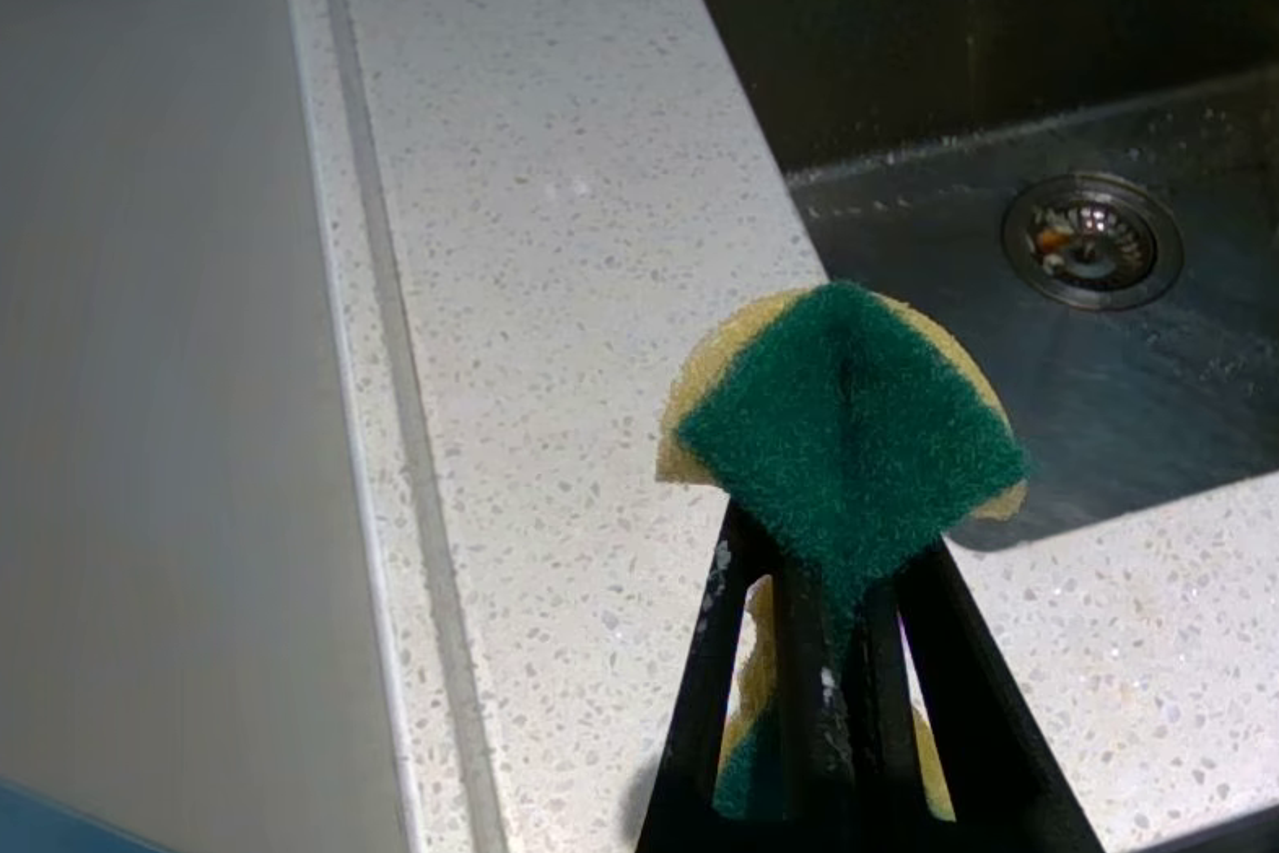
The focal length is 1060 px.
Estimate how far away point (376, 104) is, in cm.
45.2
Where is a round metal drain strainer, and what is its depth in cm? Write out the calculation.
Pixel: (1089, 227)
Edges: (1003, 241), (1180, 241)
Apparent span = 1180 - 1003 = 177 px
True span: about 12.0 cm
Depth = focal length * true span / apparent span = 1060 * 12.0 / 177 = 71.9 cm
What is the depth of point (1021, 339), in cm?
66.5
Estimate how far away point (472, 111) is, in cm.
44.8
